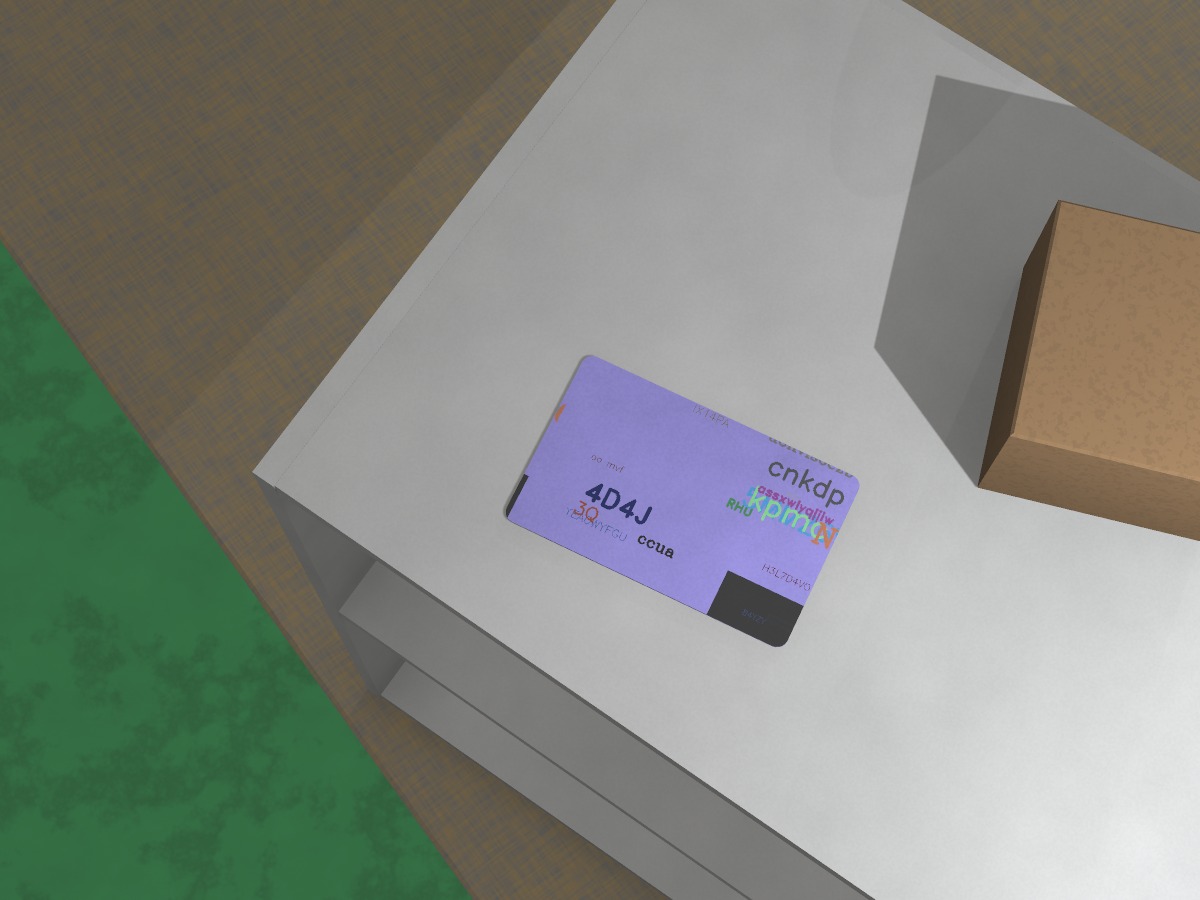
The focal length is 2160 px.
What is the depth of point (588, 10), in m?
1.01
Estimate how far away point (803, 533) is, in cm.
60.1
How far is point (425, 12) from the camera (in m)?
1.01
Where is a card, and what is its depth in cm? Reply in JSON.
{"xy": [683, 500], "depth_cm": 60.3}
